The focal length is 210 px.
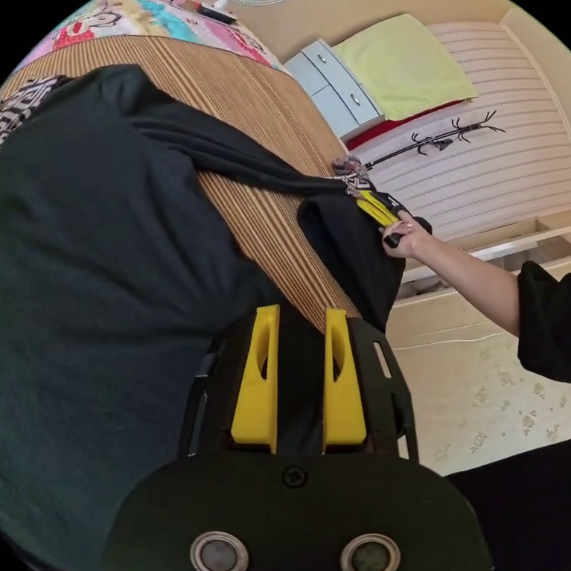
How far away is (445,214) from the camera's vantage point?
199.8cm

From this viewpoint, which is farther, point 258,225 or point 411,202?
point 411,202

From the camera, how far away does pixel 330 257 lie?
46.2 cm

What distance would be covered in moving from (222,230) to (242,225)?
0.061 metres

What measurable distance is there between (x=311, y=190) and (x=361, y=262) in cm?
20.3

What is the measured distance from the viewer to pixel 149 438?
0.138 m

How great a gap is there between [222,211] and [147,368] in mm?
227

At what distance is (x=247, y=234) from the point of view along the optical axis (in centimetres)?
31.8

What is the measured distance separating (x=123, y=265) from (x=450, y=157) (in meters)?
2.700

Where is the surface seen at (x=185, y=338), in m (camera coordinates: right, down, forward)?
(-0.104, 0.051, 0.199)

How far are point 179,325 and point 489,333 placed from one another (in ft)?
5.128

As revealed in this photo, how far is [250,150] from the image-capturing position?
0.369 m

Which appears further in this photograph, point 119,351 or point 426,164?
point 426,164

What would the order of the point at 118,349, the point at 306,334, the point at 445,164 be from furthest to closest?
the point at 445,164 → the point at 306,334 → the point at 118,349

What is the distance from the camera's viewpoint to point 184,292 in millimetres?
211

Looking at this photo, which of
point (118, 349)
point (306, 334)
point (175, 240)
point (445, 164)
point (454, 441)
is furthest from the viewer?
point (445, 164)

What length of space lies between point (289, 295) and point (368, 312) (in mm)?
266

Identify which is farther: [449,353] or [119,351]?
[449,353]

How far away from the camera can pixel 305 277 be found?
40.0 cm

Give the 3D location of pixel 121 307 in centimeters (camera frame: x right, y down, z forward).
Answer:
(-15.2, 1.5, 16.1)

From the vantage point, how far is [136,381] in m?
0.152

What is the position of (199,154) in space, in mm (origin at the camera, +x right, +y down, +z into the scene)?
(-123, -188, 258)

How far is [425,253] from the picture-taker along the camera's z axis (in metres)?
0.394
